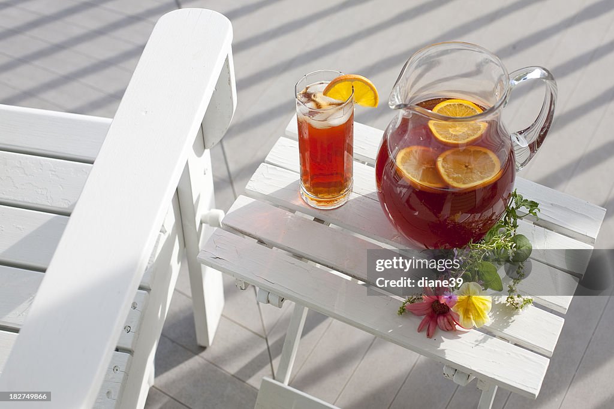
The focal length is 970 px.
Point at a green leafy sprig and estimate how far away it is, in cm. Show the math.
Position in the image: (497, 253)
Edge pixels: (401, 314), (536, 202)
Size in the image = √((536 − 401)² + (314 − 202)²) = 175 px
Physical size ≈ 20.0 cm
Depth = focal length × physical size / size in the image = 970 × 20.0 / 175 = 110.9 cm
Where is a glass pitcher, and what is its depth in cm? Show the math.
Position in the image: (454, 144)
Edge pixels: (423, 247), (484, 50)
Size in the image = √((484 − 423)² + (247 − 50)²) = 206 px
Physical size ≈ 21.9 cm
Depth = focal length × physical size / size in the image = 970 × 21.9 / 206 = 103.1 cm
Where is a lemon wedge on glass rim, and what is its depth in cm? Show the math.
Position in the image: (359, 90)
Edge pixels: (327, 85), (379, 96)
Size in the image = √((379 − 327)² + (96 − 85)²) = 53 px
Physical size ≈ 5.9 cm
Depth = focal length × physical size / size in the image = 970 × 5.9 / 53 = 108.0 cm
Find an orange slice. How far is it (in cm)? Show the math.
Position in the image: (468, 167)
Edge pixels: (436, 166), (500, 167)
Size in the image = √((500 − 436)² + (167 − 166)²) = 64 px
Physical size ≈ 6.6 cm
Depth = focal length × physical size / size in the image = 970 × 6.6 / 64 = 100.0 cm
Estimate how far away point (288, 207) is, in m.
1.19
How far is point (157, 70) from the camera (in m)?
1.12
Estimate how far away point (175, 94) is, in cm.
110.4
